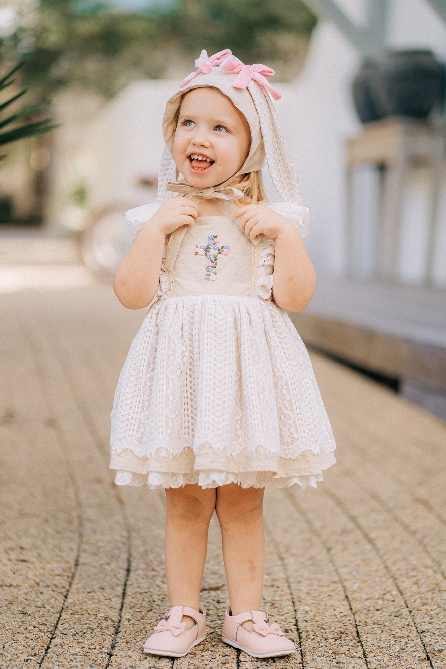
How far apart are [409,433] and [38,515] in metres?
1.63

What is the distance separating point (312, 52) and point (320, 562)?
29.2 feet

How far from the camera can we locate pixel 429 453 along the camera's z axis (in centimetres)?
299

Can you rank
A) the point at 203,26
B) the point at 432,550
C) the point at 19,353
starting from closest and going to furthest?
the point at 432,550, the point at 19,353, the point at 203,26

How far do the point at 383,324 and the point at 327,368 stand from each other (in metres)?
0.86

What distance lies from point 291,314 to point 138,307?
12.9ft

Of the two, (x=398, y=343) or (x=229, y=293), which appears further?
(x=398, y=343)

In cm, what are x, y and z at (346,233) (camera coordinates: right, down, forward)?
(115, -94, 737)

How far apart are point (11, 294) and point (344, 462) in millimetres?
5670

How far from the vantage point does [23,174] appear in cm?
2623

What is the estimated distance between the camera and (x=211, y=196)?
5.35ft

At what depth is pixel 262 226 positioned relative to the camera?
1.56 m

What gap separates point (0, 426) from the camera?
3301 mm

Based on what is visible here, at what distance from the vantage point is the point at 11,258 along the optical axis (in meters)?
11.9

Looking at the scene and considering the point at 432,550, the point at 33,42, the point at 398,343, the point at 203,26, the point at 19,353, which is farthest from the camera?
the point at 203,26

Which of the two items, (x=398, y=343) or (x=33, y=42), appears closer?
(x=33, y=42)

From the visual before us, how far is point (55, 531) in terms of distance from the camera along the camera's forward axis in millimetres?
2186

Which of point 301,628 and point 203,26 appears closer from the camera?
point 301,628

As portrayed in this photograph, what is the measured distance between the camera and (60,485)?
8.45ft

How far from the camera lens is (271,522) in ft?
7.62

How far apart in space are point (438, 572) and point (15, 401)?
2343mm

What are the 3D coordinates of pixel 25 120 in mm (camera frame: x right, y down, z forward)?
(-642, -696, 2566)

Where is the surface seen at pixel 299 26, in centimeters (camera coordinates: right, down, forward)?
(188, -757, 1939)
